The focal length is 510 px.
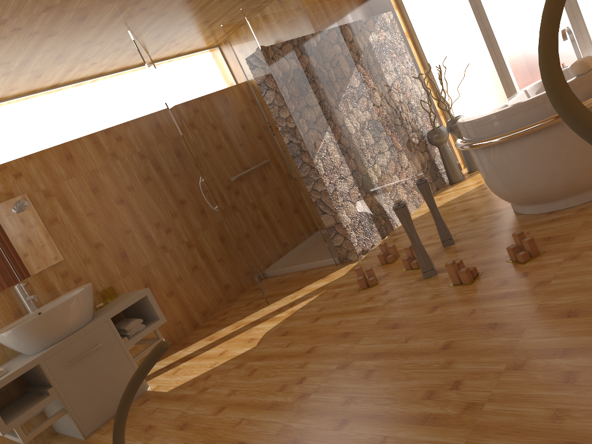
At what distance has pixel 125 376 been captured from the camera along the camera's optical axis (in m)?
3.26

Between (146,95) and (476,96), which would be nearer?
(146,95)

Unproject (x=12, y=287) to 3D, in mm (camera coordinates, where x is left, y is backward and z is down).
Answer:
(1868, -3377, 428)

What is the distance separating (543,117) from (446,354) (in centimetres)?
144

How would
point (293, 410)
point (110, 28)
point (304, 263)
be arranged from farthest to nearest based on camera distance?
point (304, 263), point (110, 28), point (293, 410)

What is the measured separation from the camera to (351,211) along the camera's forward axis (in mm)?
3915

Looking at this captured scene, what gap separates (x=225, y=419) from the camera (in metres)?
2.45

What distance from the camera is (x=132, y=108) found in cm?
440

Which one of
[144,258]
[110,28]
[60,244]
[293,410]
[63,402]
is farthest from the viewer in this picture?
[144,258]

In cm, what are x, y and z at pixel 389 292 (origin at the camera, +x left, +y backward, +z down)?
(-55, -301, 42)

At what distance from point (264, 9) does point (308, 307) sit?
7.06ft

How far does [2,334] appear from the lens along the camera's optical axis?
116 inches

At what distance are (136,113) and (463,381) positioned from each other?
3.58 meters

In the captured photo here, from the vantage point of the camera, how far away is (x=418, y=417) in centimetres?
180

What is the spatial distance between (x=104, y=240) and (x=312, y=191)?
1606 mm

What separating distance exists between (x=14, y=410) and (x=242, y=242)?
202 cm

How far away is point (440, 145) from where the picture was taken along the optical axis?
4772mm

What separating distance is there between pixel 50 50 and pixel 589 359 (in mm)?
3310

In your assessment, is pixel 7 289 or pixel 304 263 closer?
pixel 7 289

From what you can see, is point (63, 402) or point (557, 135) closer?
point (557, 135)

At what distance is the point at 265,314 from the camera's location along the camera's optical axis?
3711mm

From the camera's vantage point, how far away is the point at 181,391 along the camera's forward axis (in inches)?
120

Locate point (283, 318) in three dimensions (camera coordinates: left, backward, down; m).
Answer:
(0.08, -3.44, 0.65)
